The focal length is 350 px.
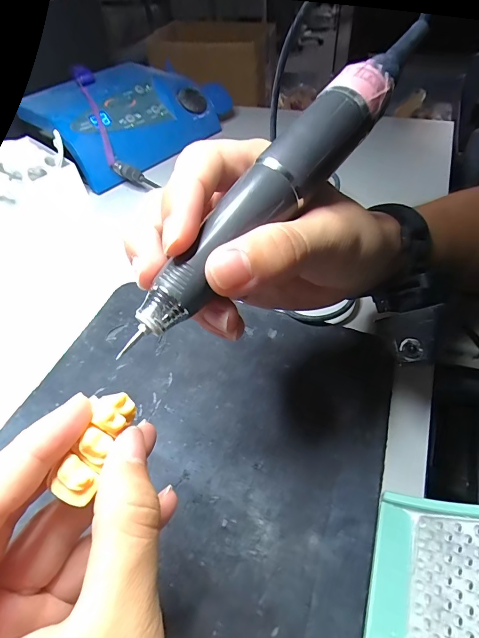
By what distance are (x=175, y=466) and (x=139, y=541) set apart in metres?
0.117

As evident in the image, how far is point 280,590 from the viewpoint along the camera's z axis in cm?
17.4

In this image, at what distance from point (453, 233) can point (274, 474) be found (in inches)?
7.79

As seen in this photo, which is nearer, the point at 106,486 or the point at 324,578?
the point at 106,486

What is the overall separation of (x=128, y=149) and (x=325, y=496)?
45.7cm

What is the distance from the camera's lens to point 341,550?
18.3 cm

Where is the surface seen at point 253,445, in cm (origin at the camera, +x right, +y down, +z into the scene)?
(0.9, 8.0, 22.2)

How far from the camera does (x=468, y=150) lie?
568 mm

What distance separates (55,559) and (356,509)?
15.0cm

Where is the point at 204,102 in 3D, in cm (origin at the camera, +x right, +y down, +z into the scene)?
(-5.1, -31.6, 51.0)

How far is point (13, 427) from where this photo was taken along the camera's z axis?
24.1cm

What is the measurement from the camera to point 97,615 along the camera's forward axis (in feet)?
0.292

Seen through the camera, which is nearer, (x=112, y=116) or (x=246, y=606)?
(x=246, y=606)

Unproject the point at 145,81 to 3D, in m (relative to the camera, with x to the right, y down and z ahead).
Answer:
(-0.127, -0.323, 0.475)

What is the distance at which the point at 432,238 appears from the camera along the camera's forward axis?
0.694ft

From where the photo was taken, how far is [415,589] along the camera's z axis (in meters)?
0.166

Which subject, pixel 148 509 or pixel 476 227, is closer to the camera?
pixel 148 509

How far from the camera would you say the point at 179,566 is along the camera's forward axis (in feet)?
0.600

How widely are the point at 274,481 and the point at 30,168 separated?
41.7 centimetres

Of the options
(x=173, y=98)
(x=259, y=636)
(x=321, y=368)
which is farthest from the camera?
(x=173, y=98)

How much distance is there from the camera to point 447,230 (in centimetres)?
23.2

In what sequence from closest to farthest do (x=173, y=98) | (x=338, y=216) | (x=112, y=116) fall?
(x=338, y=216)
(x=112, y=116)
(x=173, y=98)

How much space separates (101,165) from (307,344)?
13.51 inches
